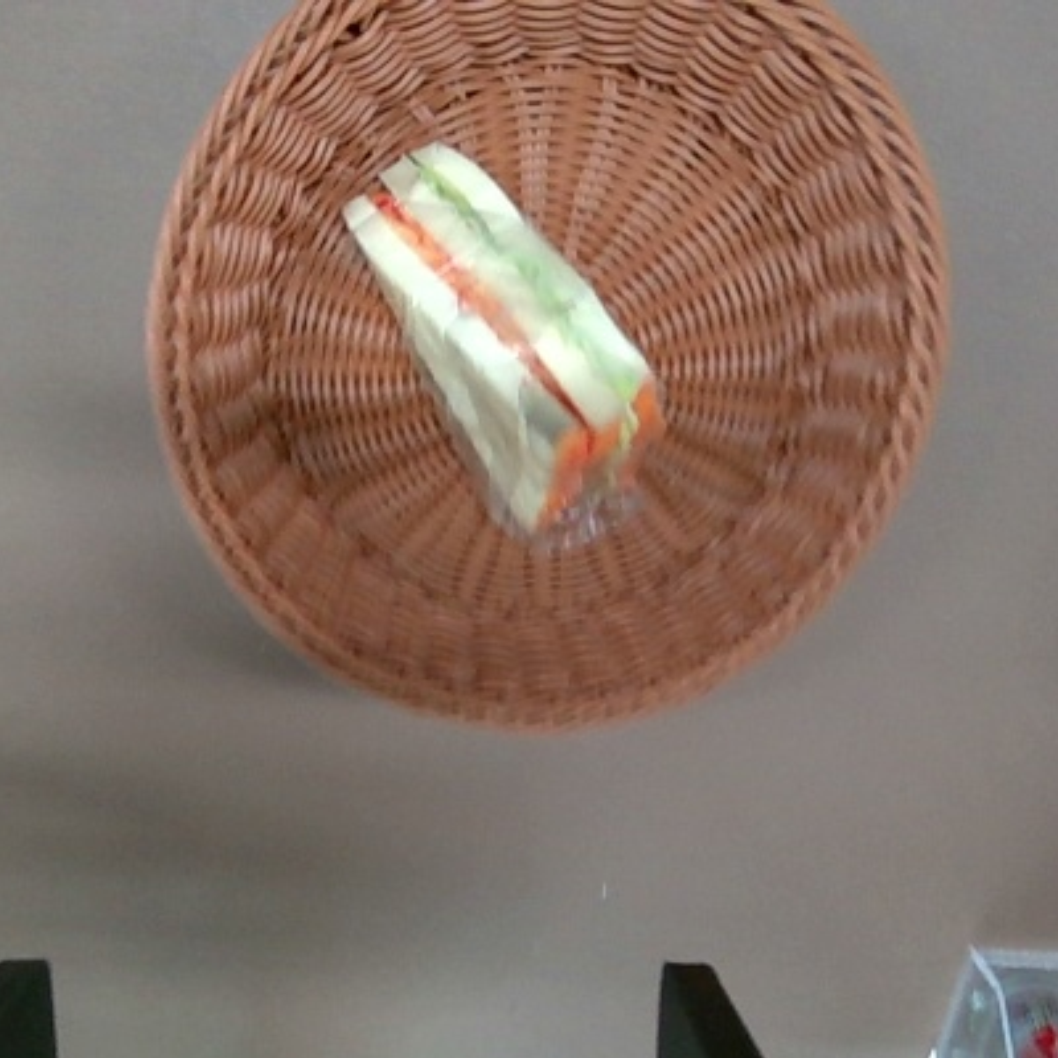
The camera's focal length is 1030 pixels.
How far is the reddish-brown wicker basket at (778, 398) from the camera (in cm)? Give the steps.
Real size ~ 28.9 cm
Opposite edges: (152, 365), (940, 365)
Size in the image = 940 - 152 = 788 px
Depth = focal length * real size / size in the image = 1030 * 28.9 / 788 = 37.8 cm
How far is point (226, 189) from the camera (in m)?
0.357
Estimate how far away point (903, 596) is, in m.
0.469
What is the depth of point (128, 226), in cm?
40.7
